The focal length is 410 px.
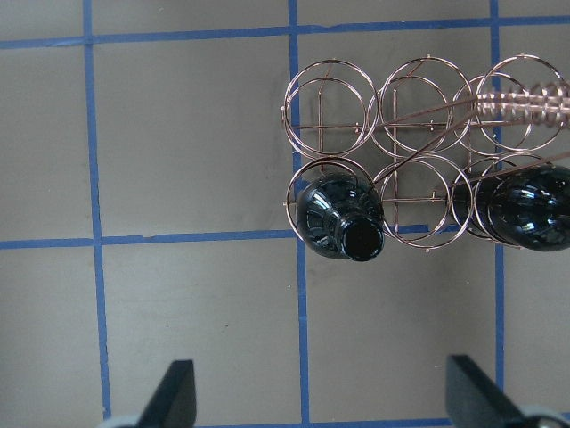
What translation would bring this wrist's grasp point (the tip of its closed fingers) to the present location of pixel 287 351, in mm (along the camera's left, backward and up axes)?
(15, -340, -110)

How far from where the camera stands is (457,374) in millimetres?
136

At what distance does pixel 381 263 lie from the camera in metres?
0.493

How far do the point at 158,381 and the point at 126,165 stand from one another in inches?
10.42

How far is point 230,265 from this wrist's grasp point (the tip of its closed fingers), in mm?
345

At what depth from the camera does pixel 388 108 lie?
48.4cm

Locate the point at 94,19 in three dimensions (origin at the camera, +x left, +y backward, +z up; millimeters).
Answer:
(230, -482, 226)

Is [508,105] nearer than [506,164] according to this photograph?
Yes

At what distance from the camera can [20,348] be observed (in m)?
0.502

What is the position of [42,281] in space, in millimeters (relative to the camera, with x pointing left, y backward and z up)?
(301, -498, -85)

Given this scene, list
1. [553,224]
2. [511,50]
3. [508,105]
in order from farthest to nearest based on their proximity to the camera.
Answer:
1. [511,50]
2. [553,224]
3. [508,105]

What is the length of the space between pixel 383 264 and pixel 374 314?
6.1cm

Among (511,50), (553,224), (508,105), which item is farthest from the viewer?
(511,50)

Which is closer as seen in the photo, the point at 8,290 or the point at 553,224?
the point at 553,224

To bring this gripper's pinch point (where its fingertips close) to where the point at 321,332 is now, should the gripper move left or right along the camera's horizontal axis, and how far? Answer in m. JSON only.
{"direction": "right", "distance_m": 0.026}

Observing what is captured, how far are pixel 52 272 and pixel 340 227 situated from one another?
1.342 ft

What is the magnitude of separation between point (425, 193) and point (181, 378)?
0.413 meters

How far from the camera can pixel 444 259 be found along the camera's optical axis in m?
0.492

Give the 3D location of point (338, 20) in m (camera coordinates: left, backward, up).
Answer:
(-0.057, -0.479, 0.222)

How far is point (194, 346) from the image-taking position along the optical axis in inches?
19.69

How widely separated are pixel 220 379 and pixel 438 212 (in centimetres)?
33.1

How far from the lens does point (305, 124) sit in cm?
48.5

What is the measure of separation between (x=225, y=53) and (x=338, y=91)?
0.140 metres

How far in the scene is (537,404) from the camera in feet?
1.637

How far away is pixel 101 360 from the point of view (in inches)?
19.77

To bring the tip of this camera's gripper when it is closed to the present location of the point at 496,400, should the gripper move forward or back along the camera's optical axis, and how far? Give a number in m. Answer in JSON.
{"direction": "back", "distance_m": 0.046}
